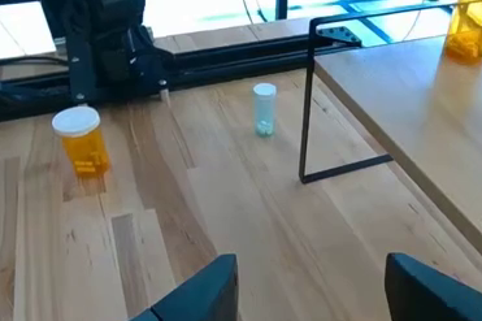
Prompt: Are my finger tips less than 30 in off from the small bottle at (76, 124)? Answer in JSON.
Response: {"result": true}

